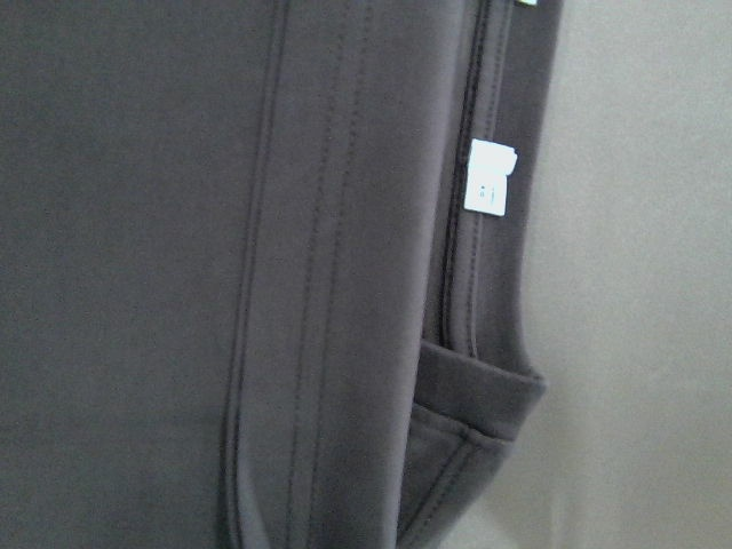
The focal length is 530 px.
Input: How much distance separates the camera from the collar seen at 474,416, in centimetres?
Output: It's roughly 14.5 cm from the lens.
Input: I want the one farther from the camera, the surface at 669,487 or the surface at 284,134.
Output: The farther one is the surface at 669,487.
Input: Given 6 cm, is the surface at 120,220 nearer the camera than that?
Output: no
Input: the camera and the surface at 427,48 less than 20 cm apart?
Output: yes
Input: Distance from the surface at 160,447 to the collar seen at 474,416, in centimetres?
Output: Looks like 8.2 cm.
